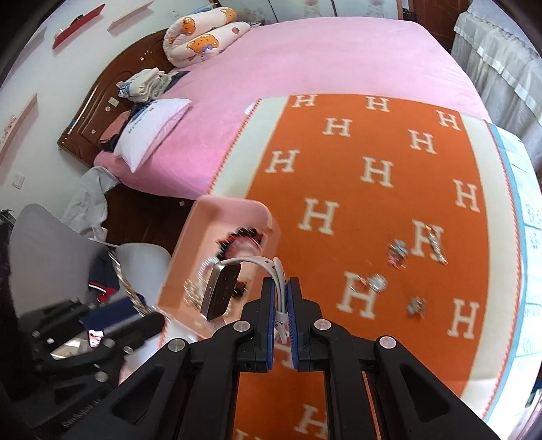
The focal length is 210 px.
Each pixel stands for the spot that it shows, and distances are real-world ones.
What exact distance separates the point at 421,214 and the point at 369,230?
0.257ft

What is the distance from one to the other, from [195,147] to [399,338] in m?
0.750

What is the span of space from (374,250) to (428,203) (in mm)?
107

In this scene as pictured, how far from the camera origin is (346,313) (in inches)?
8.32

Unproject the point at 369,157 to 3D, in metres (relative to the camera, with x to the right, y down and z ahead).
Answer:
(0.148, -0.097, 0.284)

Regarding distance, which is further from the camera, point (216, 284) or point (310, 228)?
point (310, 228)

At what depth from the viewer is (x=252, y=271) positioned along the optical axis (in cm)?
26.7

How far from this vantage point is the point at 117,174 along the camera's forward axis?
917 mm

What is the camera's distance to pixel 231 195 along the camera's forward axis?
338 millimetres

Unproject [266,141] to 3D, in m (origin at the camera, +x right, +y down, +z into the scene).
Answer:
(-0.009, -0.145, 0.367)

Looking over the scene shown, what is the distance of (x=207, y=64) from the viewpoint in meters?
1.134

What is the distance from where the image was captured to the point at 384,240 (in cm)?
22.9

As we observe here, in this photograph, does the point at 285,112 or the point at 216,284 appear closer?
the point at 216,284

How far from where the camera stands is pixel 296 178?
309 mm

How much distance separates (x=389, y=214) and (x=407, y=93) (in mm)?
538

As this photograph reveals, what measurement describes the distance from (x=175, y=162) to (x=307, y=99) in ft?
1.751

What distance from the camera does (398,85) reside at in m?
0.499

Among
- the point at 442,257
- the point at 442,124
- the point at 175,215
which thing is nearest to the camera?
the point at 442,257

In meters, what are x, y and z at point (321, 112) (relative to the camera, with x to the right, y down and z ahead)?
(0.095, -0.207, 0.356)

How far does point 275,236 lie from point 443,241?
22.0 centimetres

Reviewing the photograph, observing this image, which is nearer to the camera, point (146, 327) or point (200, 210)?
point (146, 327)

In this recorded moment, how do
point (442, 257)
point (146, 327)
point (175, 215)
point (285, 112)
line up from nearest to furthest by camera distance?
point (146, 327) → point (442, 257) → point (285, 112) → point (175, 215)

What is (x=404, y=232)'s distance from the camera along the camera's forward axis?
0.736 ft
